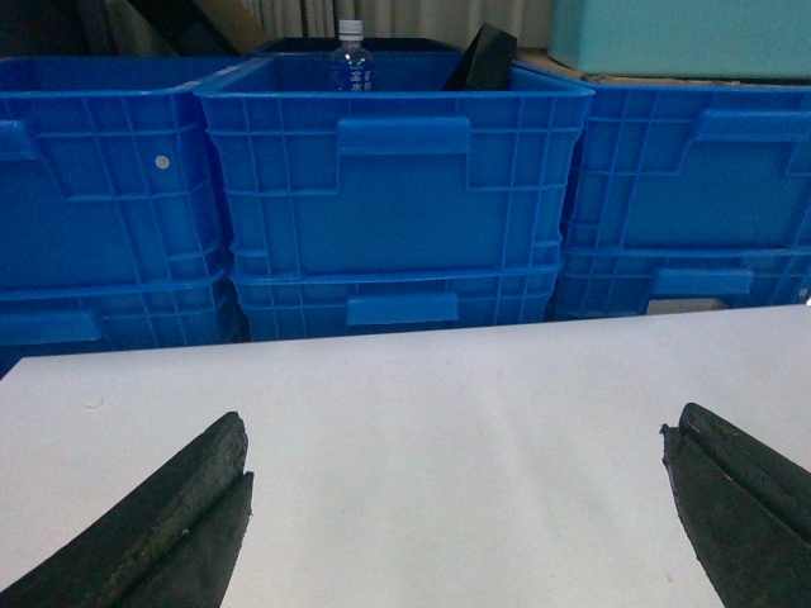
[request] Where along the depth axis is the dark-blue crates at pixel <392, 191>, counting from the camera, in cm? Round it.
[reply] Approximately 43 centimetres.
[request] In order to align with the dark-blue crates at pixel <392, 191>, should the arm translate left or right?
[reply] Left.
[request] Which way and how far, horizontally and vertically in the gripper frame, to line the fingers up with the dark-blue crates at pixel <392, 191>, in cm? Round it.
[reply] Left by 3 centimetres, then down by 6 centimetres.
